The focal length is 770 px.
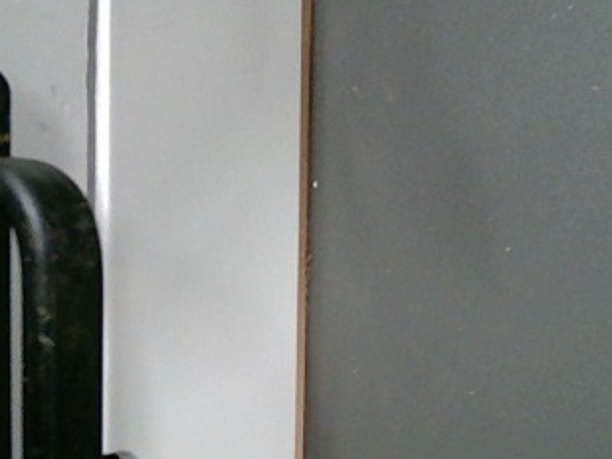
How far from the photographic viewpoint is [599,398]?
0.785 feet

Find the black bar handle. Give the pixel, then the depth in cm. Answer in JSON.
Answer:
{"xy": [58, 406], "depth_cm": 12.0}

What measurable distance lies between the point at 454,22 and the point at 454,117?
0.031 metres

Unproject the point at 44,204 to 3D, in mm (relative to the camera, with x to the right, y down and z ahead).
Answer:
(-42, -4, 121)

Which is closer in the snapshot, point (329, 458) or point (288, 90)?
point (288, 90)

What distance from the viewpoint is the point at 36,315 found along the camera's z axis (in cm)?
11.8

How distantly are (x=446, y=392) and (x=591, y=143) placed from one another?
92 mm

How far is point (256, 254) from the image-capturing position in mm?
241

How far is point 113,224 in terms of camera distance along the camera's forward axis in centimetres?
17.7

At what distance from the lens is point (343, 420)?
0.276 meters

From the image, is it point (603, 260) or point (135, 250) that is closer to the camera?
point (135, 250)

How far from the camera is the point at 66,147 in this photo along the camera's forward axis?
6.46 inches

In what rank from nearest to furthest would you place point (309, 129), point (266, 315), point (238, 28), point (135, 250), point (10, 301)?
point (10, 301), point (135, 250), point (238, 28), point (266, 315), point (309, 129)

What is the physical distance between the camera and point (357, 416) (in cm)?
27.4

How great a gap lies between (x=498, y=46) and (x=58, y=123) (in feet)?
0.484

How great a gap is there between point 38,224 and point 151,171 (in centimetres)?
7.1

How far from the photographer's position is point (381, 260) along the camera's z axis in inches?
10.53

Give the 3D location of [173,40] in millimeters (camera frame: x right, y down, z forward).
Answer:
(-34, -48, 195)
